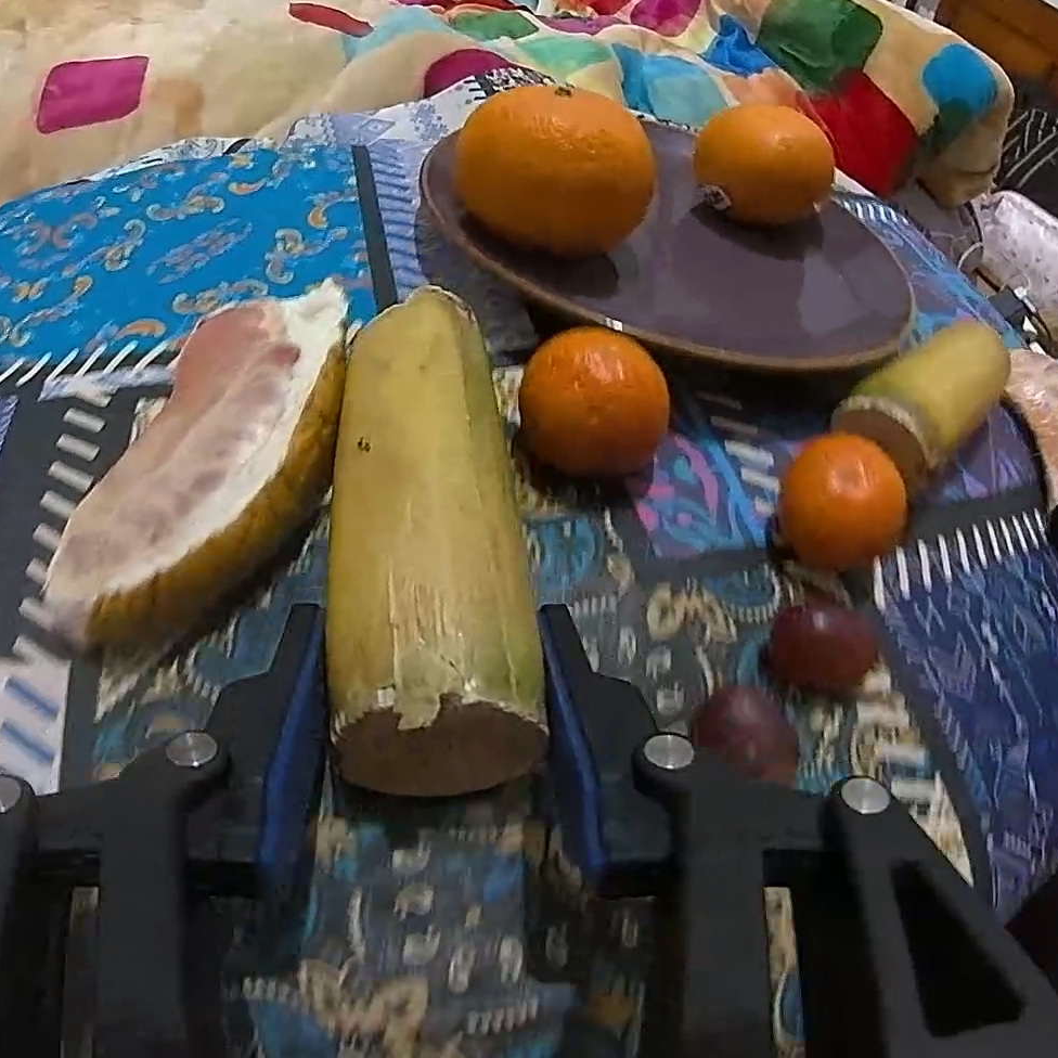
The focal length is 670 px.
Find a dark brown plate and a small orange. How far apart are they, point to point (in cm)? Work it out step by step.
Dark brown plate: at (808, 297), depth ≈ 21.8 cm
Small orange: at (596, 405), depth ≈ 14.5 cm
Offset in the image plane ≈ 11.5 cm
Depth offset = 21.8 − 14.5 = 7.3 cm
Distance = √(offset in the image plane² + depth offset²) = √(11.5² + 7.3²) = 13.6 cm
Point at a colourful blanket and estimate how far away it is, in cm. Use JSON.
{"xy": [79, 67], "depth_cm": 42.3}
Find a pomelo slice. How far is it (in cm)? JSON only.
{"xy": [211, 488], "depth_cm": 12.9}
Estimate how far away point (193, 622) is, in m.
0.130
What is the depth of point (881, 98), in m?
0.496
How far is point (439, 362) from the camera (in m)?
0.143
